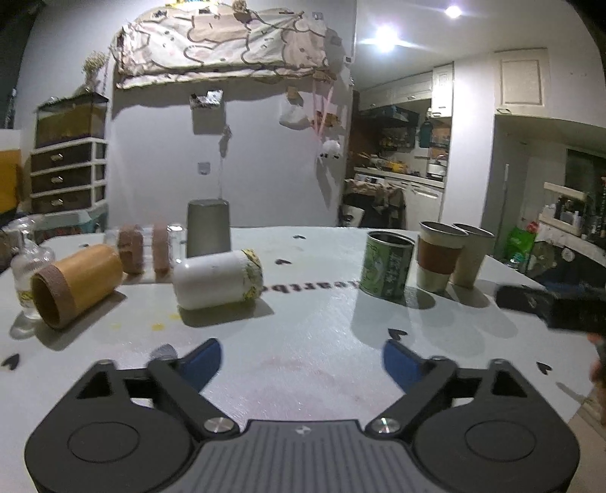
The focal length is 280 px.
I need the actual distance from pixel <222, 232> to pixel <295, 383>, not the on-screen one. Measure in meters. Between pixel <222, 232> and pixel <295, 383>, the distance is 0.232 m.
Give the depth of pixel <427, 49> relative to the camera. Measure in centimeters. The camera sees pixel <427, 49> at a depth of 139.8 cm.
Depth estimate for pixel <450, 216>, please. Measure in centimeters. Looking through the camera, pixel <450, 216> is about 181.0 cm away.
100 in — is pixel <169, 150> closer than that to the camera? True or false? true
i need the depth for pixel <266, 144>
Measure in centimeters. Measured from the camera, pixel <266, 144> is 111.4 cm away.
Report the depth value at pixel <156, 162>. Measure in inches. The distance from the camera to pixel <156, 162> is 39.6 in.
